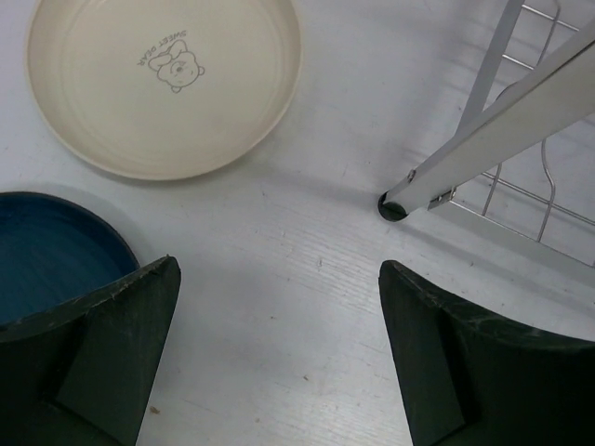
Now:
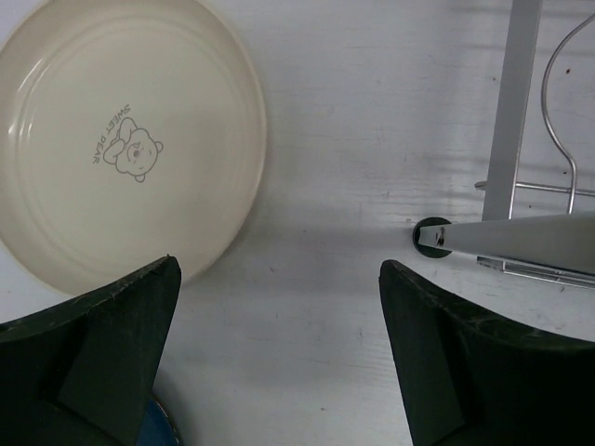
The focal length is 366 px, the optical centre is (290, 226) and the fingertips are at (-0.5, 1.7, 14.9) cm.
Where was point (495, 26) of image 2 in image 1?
[468, 77]
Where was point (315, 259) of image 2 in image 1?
[300, 197]
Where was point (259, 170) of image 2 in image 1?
[280, 113]
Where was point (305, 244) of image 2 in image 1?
[295, 183]
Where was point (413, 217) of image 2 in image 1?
[381, 188]
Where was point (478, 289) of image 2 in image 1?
[415, 250]
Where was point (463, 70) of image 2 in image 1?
[442, 95]
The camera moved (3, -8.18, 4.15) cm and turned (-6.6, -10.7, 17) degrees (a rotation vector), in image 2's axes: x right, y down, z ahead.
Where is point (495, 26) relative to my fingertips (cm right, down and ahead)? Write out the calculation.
Same point in image 1: (468, 77)
Lens distortion: small
With the camera's turn undone = (468, 77) rotated by (6.6, 10.7, -17) degrees = (507, -61)
Parallax in y = -61 - 26 = -87 px
Pixels from centre = -61 - 226 = -287 px
Depth = (focal length × move down - pixels from centre × move ahead) / parallax = (366 × (-8.18) - (-287) × 4.15) / (-87) = (-2993.88 - (-1191.05)) / (-87) = -1802.83 / (-87) = 20.7 cm
Right of the camera ≈ 11.8 cm
Down from the camera ≈ -11.5 cm
From the fingertips = (right, down, depth) - fingertips = (11.8, -11.5, 20.7) - (-0.5, 1.7, 14.9) = (12.3, -13.2, 5.8) cm
Is that point where the fingertips would close? no
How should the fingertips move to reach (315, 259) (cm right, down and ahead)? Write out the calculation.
Same point in image 1: (300, 197)
Lens distortion: small
With the camera's turn undone = (300, 197) rotated by (6.6, 10.7, -17) degrees = (354, 141)
Parallax in y = 141 - 259 = -118 px
Pixels from centre = 141 - 226 = -85 px
Depth = (focal length × move down - pixels from centre × move ahead) / parallax = (366 × (-8.18) - (-85) × 4.15) / (-118) = (-2993.88 - (-352.75)) / (-118) = -2641.13 / (-118) = 22.4 cm
Right of the camera = (x - centre x) × depth / focal length = (315 - 290) × 22.4 / 366 = 1.5 cm
Down from the camera = (y - centre y) × depth / focal length = (259 - 226) × 22.4 / 366 = 2.0 cm
From the fingertips = (right, down, depth) - fingertips = (1.5, 2.0, 22.4) - (-0.5, 1.7, 14.9) = (2.0, 0.3, 7.5) cm
Is that point where the fingertips would close? no
